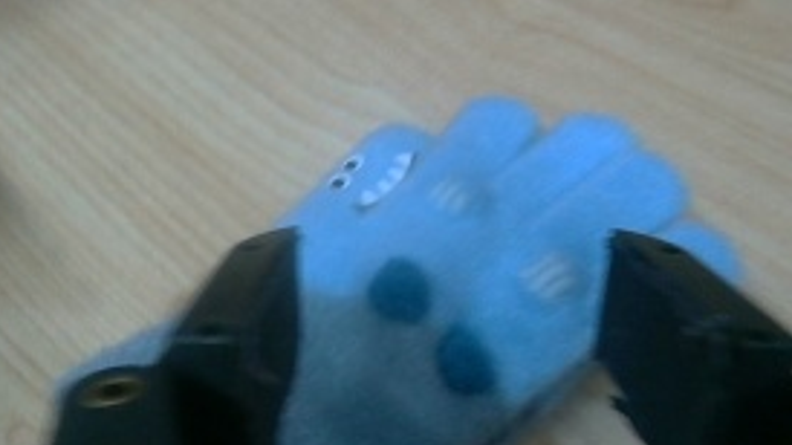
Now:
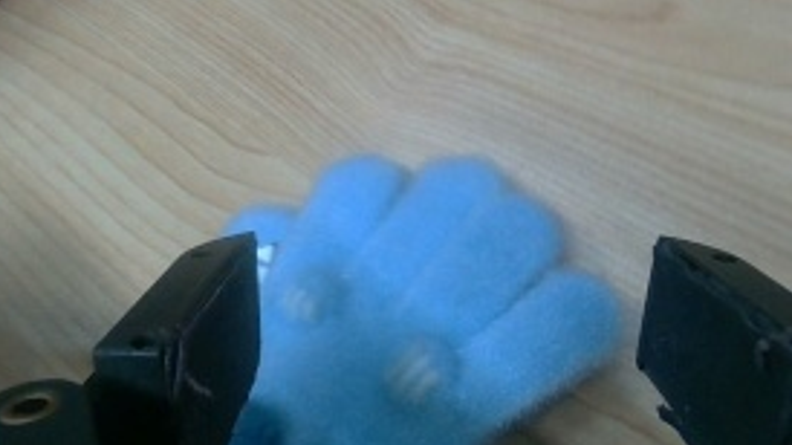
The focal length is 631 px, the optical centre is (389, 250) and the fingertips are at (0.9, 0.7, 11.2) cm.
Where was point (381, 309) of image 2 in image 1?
[521, 222]
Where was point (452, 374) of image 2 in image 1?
[584, 284]
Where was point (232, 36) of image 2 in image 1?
out of view
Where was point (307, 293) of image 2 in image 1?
[460, 190]
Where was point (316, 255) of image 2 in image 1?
[462, 166]
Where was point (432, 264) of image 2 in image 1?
[571, 194]
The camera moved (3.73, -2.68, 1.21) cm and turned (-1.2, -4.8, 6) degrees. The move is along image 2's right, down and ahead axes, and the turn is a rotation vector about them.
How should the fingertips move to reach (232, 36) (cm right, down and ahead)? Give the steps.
In image 1: out of view, so can't triangulate
Depth ≈ 20.1 cm
Right of the camera = (x - centre x) * depth / focal length = (232 - 389) * 20.1 / 631 = -5.0 cm
Down from the camera = (y - centre y) * depth / focal length = (36 - 250) * 20.1 / 631 = -6.8 cm
From the fingertips = (right, down, depth) - fingertips = (-5.0, -6.8, 20.1) - (0.9, 0.7, 11.2) = (-5.9, -7.5, 8.9) cm
Between the fingers? no
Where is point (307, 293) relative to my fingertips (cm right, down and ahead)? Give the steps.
In image 1: (460, 190)
Lens distortion: small
With the camera's turn undone = (460, 190) rotated by (1.2, 4.8, -6) degrees = (507, 166)
Disparity in x = 507 - 307 = 200 px
Pixels from centre = 507 - 389 = 118 px
Depth = (focal length * move right - pixels from centre * move ahead) / disparity = (631 * 3.73 - 118 * 1.21) / 200 = (2353.63 - 142.78) / 200 = 2210.85 / 200 = 11.1 cm
Right of the camera = (x - centre x) * depth / focal length = (307 - 389) * 11.1 / 631 = -1.4 cm
Down from the camera = (y - centre y) * depth / focal length = (293 - 250) * 11.1 / 631 = 0.8 cm
From the fingertips = (right, down, depth) - fingertips = (-1.4, 0.8, 11.1) - (0.9, 0.7, 11.2) = (-2.3, 0.1, -0.1) cm
Between the fingers? maybe
